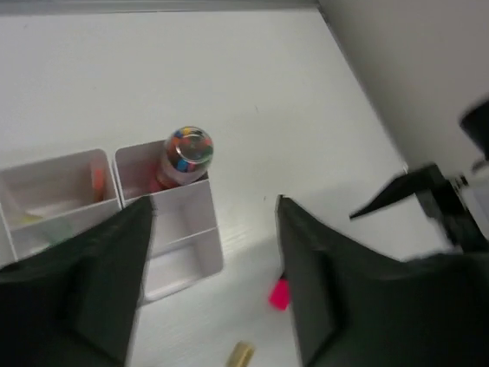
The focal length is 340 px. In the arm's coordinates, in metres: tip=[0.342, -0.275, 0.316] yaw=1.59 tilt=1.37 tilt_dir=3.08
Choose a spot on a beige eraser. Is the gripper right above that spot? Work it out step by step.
Beige eraser: at (240, 357)
Spot straight below the gripper: (127, 289)
Error right in the picture ≈ 0.140 m
Error up in the picture ≈ -0.073 m
Picture right, in the arm's axes = (cos(yaw), sin(yaw)) = (cos(1.59), sin(1.59)) = (-0.019, 1.000)
Picture up, in the arm's axes = (-sin(yaw), cos(yaw)) = (-1.000, -0.019)
Move = error right * picture right + error up * picture up = 0.140 * (-0.019, 1.000) + (-0.073) * (-1.000, -0.019) = (0.070, 0.141) m
Target = tip + move = (0.342, -0.275) + (0.070, 0.141) = (0.412, -0.134) m
Length of the move = sqrt(0.070^2 + 0.141^2) = 0.157 m
Lined up (within 0.02 m)? 0.157 >= 0.02, so no
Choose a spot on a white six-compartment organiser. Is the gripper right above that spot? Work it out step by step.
White six-compartment organiser: at (48, 206)
Spot straight below the gripper: (127, 289)
Error right in the picture ≈ -0.103 m
Error up in the picture ≈ 0.087 m
Picture right, in the arm's axes = (cos(yaw), sin(yaw)) = (cos(1.59), sin(1.59)) = (-0.019, 1.000)
Picture up, in the arm's axes = (-sin(yaw), cos(yaw)) = (-1.000, -0.019)
Move = error right * picture right + error up * picture up = -0.103 * (-0.019, 1.000) + 0.087 * (-1.000, -0.019) = (-0.085, -0.105) m
Target = tip + move = (0.342, -0.275) + (-0.085, -0.105) = (0.257, -0.380) m
Length of the move = sqrt((-0.085)^2 + (-0.105)^2) = 0.135 m
Lined up (within 0.02 m)? 0.135 >= 0.02, so no
